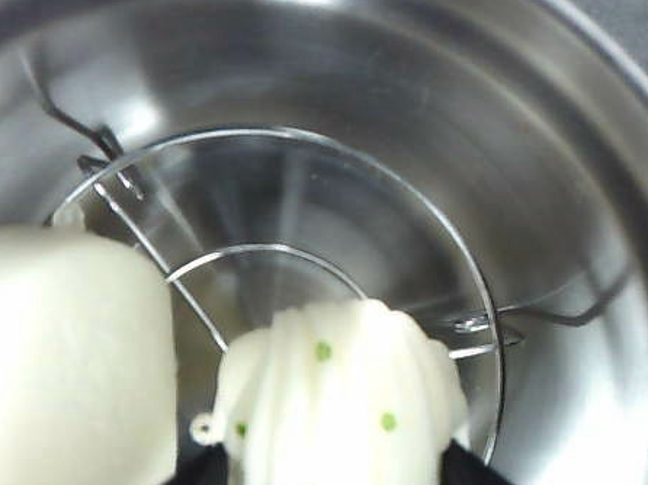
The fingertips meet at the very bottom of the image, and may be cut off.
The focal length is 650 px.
> In the camera on the hand, the ridged bun at pixel [345, 453] is how much up or down from the gripper center line? Give it in mm. Tell me briefly.
10 mm up in the wrist view.
> Find the left/right offset of the ridged bun at pixel [345, 453] relative to the tips of the gripper. Give it in mm. Tell me briefly.
I'd say 1 mm to the right.
> What distance separates the smooth bun at pixel [18, 395] from the camera? Give it in mm. Use a full sentence.
The camera is 107 mm from the smooth bun at pixel [18, 395].
> To get the smooth bun at pixel [18, 395] straight ahead of the gripper, up or down in its camera view? Tell me briefly.
The gripper should go up.
> If the gripper were to line up with the smooth bun at pixel [18, 395], would it shift left or right? Tell me briefly.
Should be left.
